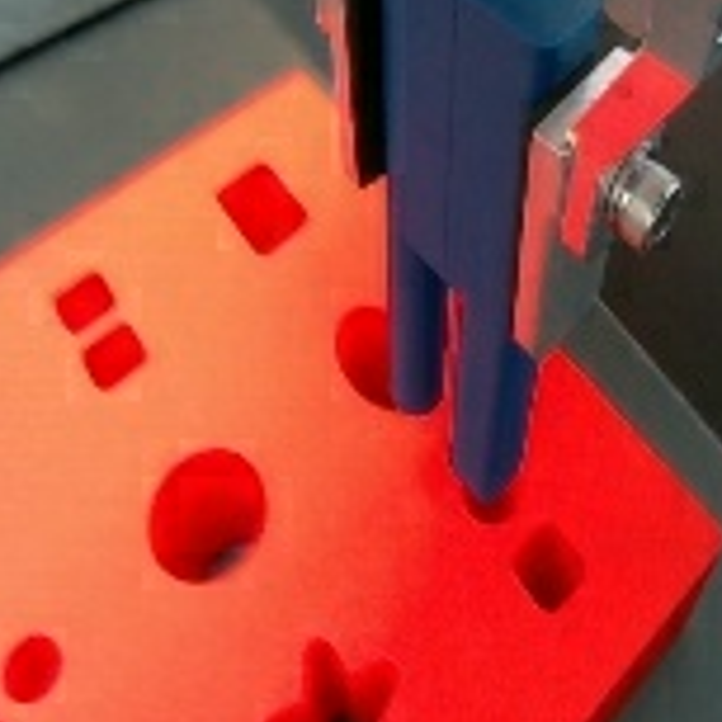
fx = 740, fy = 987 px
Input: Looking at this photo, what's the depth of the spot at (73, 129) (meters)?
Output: The spot at (73, 129) sits about 0.403 meters away.
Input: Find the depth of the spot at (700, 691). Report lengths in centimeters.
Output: I'd estimate 23.9 centimeters.
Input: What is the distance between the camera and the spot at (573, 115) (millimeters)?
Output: Approximately 110 millimeters.
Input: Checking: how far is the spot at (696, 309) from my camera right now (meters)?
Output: 0.279 meters.
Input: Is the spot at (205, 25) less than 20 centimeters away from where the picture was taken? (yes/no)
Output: no
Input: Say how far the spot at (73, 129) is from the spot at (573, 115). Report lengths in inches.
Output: ~13.8 inches
